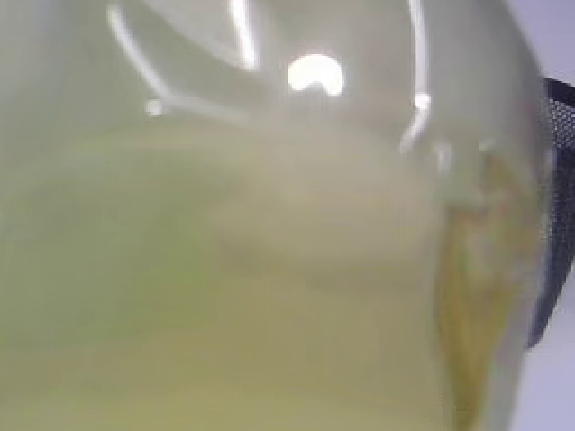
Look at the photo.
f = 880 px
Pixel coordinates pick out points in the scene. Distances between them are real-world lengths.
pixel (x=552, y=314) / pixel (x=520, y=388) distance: 7.1cm.
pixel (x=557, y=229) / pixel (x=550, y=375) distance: 6.5cm.
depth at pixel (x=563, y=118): 41.9cm.
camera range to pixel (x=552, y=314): 43.8cm.
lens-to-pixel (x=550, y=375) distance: 39.5cm.
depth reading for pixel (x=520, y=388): 37.8cm.
